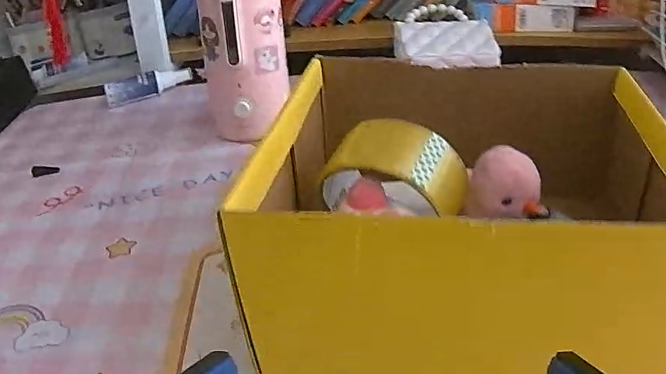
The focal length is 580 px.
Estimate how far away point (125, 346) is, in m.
0.335
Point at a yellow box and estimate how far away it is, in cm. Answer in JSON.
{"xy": [441, 304], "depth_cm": 26.2}
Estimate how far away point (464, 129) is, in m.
0.435
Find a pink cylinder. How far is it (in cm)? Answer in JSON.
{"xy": [237, 7], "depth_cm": 48.3}
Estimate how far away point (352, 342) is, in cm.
28.4
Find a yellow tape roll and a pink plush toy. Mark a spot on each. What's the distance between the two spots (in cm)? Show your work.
Yellow tape roll: pixel (386, 149), depth ≈ 33.2 cm
Pink plush toy: pixel (506, 183), depth ≈ 35.1 cm
Offset in the image plane ≈ 7.6 cm
Depth offset = 35.1 − 33.2 = 1.9 cm
Straight-line distance = √(offset in the image plane² + depth offset²) = √(7.6² + 1.9²) = 7.8 cm
